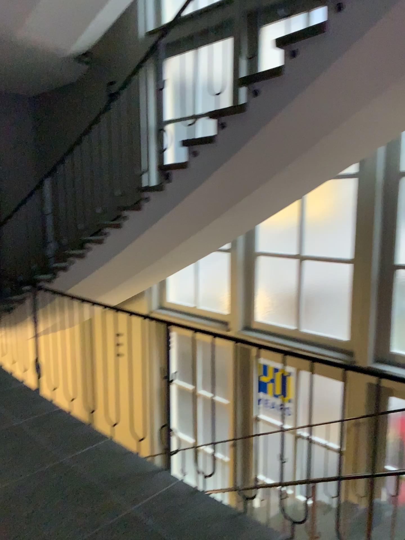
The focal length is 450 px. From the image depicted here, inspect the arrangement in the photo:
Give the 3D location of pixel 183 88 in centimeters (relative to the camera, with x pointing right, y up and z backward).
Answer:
(-13, 129, -328)

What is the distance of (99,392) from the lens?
3.12 meters

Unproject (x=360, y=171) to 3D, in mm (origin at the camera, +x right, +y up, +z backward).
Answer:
(1547, 906, -4355)

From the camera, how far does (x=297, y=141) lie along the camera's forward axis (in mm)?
3012

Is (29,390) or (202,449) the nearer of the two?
(202,449)

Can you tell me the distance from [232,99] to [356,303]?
2.53m

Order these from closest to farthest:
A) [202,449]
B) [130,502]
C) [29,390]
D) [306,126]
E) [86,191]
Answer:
[130,502], [202,449], [306,126], [29,390], [86,191]

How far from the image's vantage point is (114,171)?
3.96m

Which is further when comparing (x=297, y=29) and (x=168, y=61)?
(x=168, y=61)

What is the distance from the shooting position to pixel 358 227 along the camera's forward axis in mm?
4406

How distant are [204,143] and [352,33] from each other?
4.06 feet

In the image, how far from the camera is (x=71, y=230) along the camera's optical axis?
4.47 m

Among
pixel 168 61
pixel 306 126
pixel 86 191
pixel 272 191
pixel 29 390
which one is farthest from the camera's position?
pixel 86 191

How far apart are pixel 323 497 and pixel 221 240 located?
2436mm

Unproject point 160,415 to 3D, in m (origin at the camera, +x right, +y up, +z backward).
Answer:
(-0.24, -0.90, -2.65)

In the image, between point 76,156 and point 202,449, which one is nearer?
point 202,449

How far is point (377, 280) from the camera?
4.21 m

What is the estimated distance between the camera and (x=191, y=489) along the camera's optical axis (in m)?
2.49

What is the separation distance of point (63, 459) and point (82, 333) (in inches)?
33.4

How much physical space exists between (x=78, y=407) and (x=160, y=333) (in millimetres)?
1271

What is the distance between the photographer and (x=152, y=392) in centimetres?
264

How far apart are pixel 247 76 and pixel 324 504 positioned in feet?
9.24

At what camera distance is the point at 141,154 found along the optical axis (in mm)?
3658
